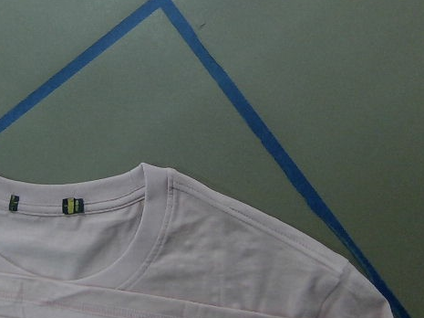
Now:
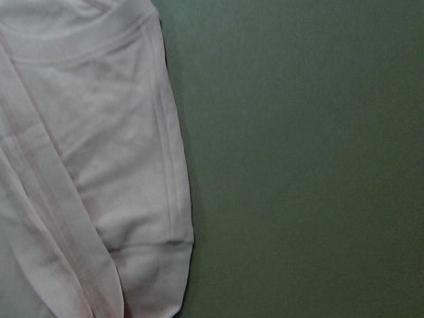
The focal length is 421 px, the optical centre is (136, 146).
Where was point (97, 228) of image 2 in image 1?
out of view
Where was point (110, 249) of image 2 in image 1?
out of view
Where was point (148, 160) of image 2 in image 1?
out of view
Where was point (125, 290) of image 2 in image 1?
out of view
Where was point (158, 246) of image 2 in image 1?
out of view
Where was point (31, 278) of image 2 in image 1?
out of view
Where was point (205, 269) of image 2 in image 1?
out of view
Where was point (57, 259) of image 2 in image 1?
out of view
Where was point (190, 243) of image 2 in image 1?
out of view
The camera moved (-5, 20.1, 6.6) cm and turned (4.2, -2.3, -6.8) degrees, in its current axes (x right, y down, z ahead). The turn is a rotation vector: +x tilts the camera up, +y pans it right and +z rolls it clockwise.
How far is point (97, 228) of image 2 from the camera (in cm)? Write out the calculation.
In image 1: out of view, so can't triangulate
Depth by eye ≈ 23.5 cm
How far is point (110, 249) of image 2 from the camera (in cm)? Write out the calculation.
In image 1: out of view, so can't triangulate
Depth by eye ≈ 23.1 cm
